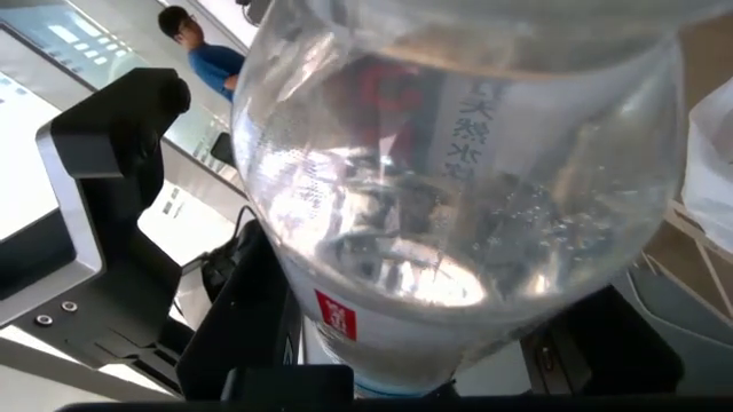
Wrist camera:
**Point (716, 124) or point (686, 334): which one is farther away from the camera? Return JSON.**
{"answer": "point (686, 334)"}

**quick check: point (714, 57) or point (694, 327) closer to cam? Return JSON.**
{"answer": "point (714, 57)"}

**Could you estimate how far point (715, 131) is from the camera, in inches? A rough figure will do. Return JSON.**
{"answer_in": 19}

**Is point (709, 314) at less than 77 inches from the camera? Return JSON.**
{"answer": true}

